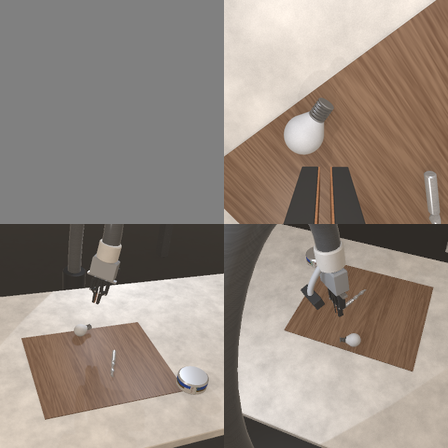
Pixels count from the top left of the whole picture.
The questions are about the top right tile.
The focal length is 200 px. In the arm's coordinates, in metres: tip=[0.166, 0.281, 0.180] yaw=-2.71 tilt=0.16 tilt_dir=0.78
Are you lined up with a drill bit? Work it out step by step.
Drill bit: at (432, 196)
Going straight down, the gripper lands at: (343, 103)
Error right in the picture ~ 0.095 m
Error up in the picture ~ -0.092 m
Picture right, in the arm's axes = (cos(yaw), sin(yaw)) = (cos(-2.71), sin(-2.71)) = (-0.908, -0.418)
Picture up, in the arm's axes = (-sin(yaw), cos(yaw)) = (0.418, -0.908)
Move = error right * picture right + error up * picture up = 0.095 * (-0.908, -0.418) + (-0.092) * (0.418, -0.908) = (-0.125, 0.044) m
New position = tip + move = (0.166, 0.281) + (-0.125, 0.044) = (0.041, 0.325) m
Distance to move = sqrt((-0.125)**2 + 0.044**2) = 0.133 m
Lined up (within 0.02 m)? 0.133 >= 0.02, so no
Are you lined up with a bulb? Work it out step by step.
Bulb: at (308, 128)
Going straight down, the gripper lands at: (343, 103)
Error right in the picture ~ -0.028 m
Error up in the picture ~ -0.015 m
Picture right, in the arm's axes = (cos(yaw), sin(yaw)) = (cos(-2.71), sin(-2.71)) = (-0.908, -0.418)
Picture up, in the arm's axes = (-sin(yaw), cos(yaw)) = (0.418, -0.908)
Move = error right * picture right + error up * picture up = -0.028 * (-0.908, -0.418) + (-0.015) * (0.418, -0.908) = (0.019, 0.025) m
New position = tip + move = (0.166, 0.281) + (0.019, 0.025) = (0.185, 0.306) m
Distance to move = sqrt(0.019**2 + 0.025**2) = 0.031 m
Lined up (within 0.02 m)? 0.031 >= 0.02, so no
